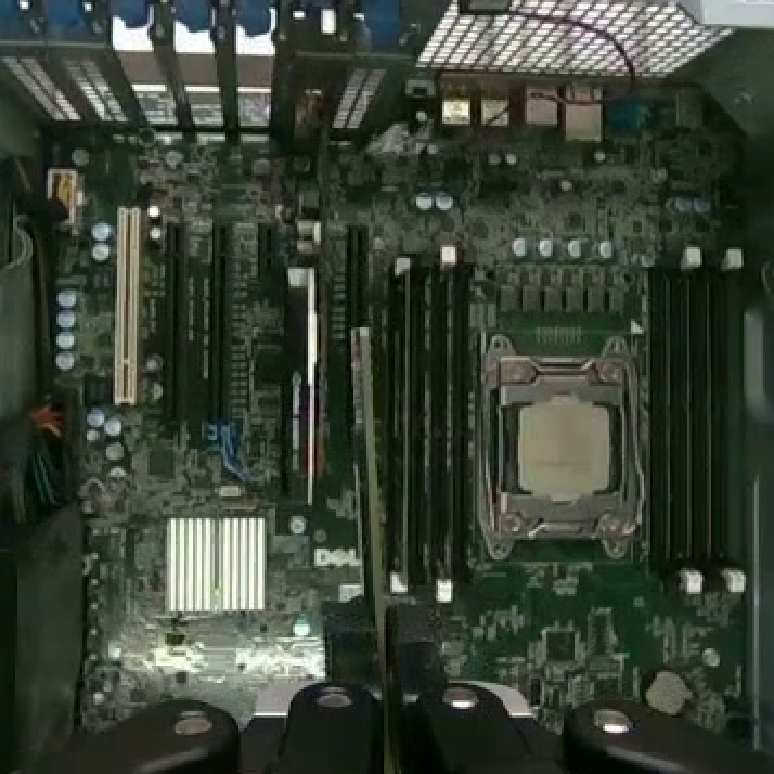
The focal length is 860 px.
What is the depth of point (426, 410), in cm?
39.4
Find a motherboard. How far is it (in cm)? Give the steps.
Pixel: (506, 248)
Edges: (84, 417), (730, 409)
Span in the image = √((730 - 84)² + (417 - 409)²) = 646 px
True span ≈ 30.0 cm
Depth = focal length · true span / span in the image = 860 · 30.0 / 646 = 39.9 cm
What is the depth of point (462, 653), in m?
0.393
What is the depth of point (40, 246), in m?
0.369
